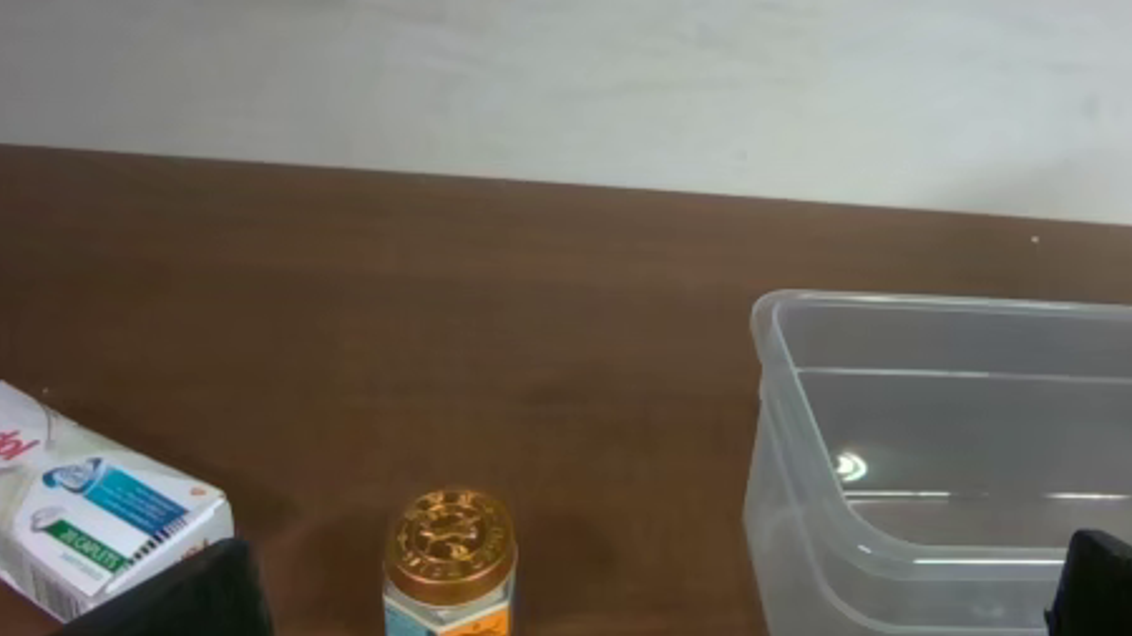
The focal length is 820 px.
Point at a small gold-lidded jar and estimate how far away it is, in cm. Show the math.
Pixel: (451, 539)
Edges: (386, 582), (512, 589)
Size in the image = √((512 − 386)² + (589 − 582)²) = 126 px
Physical size ≈ 3.8 cm
Depth = focal length × physical size ÷ size in the image = 820 × 3.8 ÷ 126 = 24.7 cm
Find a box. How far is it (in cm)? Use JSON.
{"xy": [71, 516], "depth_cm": 25.8}
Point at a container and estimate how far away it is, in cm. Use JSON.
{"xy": [982, 426], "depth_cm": 34.9}
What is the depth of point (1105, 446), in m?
0.360
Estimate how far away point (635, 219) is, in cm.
58.6
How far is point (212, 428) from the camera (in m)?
0.352
